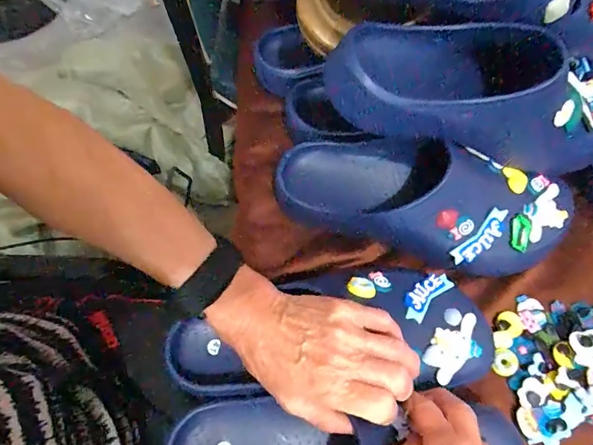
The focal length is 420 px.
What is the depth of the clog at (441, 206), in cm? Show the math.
Edge pixels: (283, 153), (558, 242)
Real span ≈ 28.8 cm
Apparent span = √((558 − 283)² + (242 − 153)²) = 289 px
Distance = focal length × real span / apparent span = 420 × 28.8 / 289 = 41.9 cm
